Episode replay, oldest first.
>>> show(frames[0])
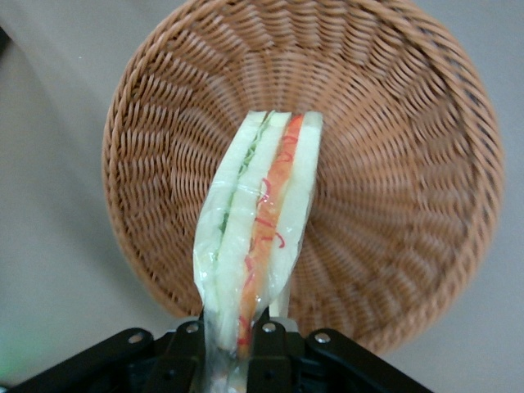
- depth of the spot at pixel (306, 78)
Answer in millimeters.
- around 250mm
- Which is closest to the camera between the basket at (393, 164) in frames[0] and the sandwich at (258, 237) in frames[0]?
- the sandwich
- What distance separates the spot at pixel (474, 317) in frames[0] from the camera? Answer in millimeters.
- around 273mm
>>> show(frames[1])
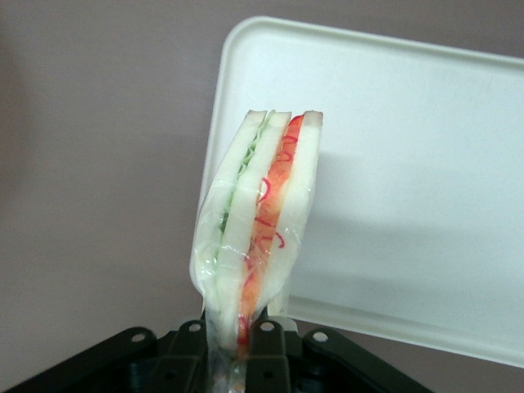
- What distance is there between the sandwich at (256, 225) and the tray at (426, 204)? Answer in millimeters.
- around 221mm
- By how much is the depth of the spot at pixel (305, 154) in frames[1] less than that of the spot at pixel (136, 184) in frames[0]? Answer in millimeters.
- 120mm
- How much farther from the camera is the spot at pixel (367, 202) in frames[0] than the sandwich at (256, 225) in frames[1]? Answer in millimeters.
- 123mm
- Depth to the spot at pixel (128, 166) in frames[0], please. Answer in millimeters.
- around 270mm
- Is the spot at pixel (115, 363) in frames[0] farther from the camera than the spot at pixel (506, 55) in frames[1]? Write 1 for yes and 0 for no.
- 0
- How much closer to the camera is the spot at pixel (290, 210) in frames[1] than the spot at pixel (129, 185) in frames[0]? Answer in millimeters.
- 134mm
